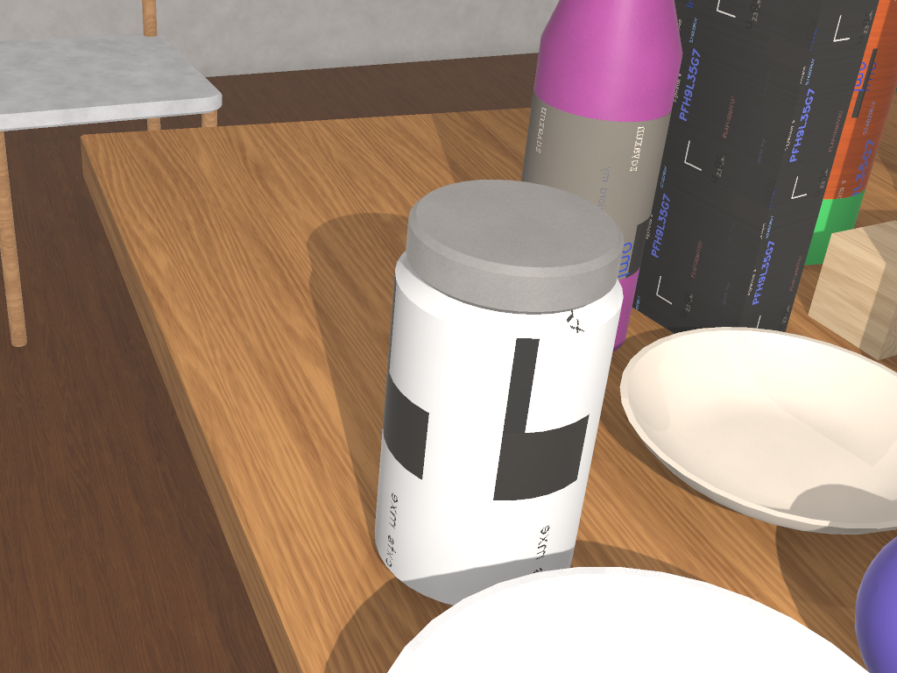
Given the surface at (629, 63) and the jar at (494, 383), return the one closer to the camera.
=> the jar at (494, 383)
Is the separation between the bowl at (772, 425) and the camera under 0.73 m? Return a boolean.
=> true
Measure the surface at (58, 357) to the bowl at (772, 425), straight line. I need it in m.
=> 1.872 m
Distance, the surface at (141, 463) to the jar at (494, 383)? I need it in m.
=> 1.662 m
closest to cam between the surface at (834, 532) and the surface at (141, 463)?
=> the surface at (834, 532)
Let me know the depth of the surface at (687, 435). I need it in m.
=> 0.473 m
Depth of the surface at (702, 501) from the viewer? I need it in m.
=> 0.442 m
How far from the camera would you say the surface at (58, 357) is? I need it in m.
=> 2.142 m
